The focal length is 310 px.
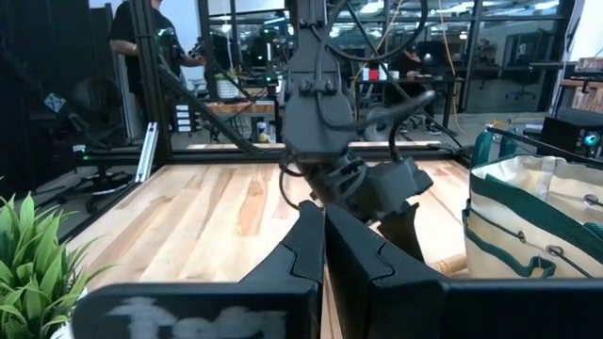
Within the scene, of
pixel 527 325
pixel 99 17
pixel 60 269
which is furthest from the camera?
pixel 99 17

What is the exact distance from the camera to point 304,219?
9.1cm

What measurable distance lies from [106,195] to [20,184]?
0.64 meters

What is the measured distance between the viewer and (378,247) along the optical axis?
7.2 cm

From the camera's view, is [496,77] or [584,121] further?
[496,77]

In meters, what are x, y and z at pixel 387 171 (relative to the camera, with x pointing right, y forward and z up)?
(0.091, 0.318, -0.005)

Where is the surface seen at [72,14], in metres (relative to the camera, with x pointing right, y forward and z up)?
(-1.913, 2.544, 1.282)

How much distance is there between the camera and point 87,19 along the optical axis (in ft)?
8.80

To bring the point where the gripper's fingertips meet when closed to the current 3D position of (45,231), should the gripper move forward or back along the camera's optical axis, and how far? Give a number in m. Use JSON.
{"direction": "forward", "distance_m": 0.101}

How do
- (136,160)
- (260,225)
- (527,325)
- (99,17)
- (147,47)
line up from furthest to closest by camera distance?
(99,17), (136,160), (147,47), (260,225), (527,325)

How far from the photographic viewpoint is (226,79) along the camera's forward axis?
6.081 feet

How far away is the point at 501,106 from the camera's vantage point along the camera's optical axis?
180.49 inches

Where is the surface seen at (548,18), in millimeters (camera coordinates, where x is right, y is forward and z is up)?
(3317, 4039, 1984)

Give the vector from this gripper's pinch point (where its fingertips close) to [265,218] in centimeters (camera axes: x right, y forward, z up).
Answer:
(-6.7, 39.1, -6.5)

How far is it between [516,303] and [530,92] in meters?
5.68

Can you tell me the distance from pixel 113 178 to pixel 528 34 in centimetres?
530.0

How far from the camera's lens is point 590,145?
2.84 metres

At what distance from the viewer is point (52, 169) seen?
256.1 centimetres

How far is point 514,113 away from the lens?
4.60 m

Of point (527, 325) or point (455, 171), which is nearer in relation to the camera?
point (527, 325)

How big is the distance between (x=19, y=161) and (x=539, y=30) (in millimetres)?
5917

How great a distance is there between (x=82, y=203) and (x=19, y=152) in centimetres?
62.4

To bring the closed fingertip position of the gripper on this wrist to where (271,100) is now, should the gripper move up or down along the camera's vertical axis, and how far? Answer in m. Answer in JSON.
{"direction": "up", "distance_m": 0.395}

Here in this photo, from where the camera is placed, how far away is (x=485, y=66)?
4.35 metres

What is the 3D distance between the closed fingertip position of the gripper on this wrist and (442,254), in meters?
0.36

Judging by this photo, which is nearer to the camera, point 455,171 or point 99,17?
point 455,171

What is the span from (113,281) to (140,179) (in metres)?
0.34
